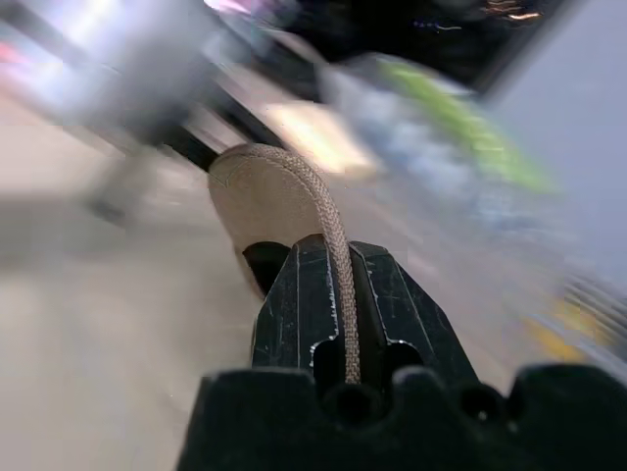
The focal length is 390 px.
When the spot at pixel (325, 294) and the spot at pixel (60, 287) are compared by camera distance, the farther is the spot at pixel (60, 287).
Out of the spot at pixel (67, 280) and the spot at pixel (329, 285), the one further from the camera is the spot at pixel (67, 280).
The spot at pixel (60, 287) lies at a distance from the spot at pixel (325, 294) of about 8.4 inches.
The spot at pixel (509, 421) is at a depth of 2.1 inches.
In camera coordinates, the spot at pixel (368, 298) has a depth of 2.8 inches.
